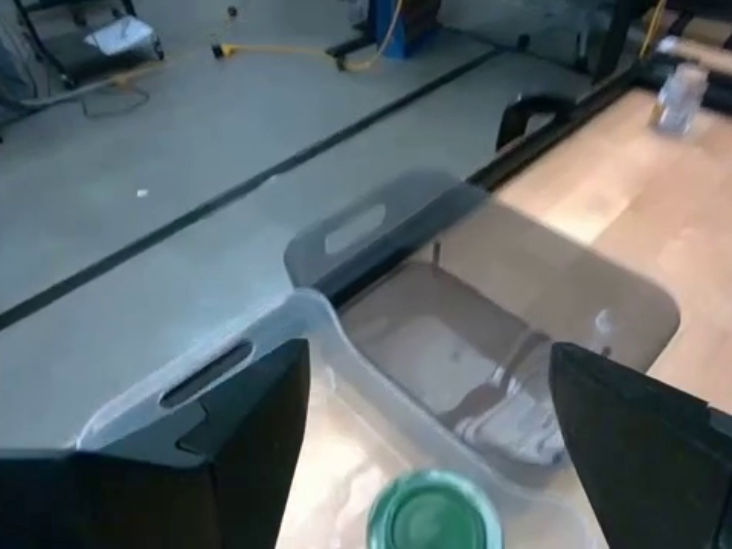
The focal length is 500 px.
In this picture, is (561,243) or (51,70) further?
(51,70)

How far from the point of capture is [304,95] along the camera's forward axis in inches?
93.86

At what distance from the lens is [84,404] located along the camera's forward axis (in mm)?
1248

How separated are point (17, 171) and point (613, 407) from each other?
245.3 centimetres

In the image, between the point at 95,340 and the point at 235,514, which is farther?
the point at 95,340

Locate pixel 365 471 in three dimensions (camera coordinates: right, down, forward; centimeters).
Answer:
(0.0, 11.4, 28.3)

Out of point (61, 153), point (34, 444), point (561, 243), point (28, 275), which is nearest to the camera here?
point (561, 243)

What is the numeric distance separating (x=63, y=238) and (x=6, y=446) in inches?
30.44

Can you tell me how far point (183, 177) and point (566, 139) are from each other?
1.70 m

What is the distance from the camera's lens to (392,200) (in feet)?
1.16

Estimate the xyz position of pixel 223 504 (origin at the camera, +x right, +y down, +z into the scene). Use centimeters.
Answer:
(-1.8, 3.0, 6.3)

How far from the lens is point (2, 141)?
2172 millimetres

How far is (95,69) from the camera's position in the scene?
2.55 meters

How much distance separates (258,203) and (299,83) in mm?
984

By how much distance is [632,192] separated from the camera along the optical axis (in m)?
0.46

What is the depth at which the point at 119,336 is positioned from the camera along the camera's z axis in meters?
1.40

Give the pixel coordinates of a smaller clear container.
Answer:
(263, 343)

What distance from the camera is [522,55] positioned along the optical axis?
2614 mm
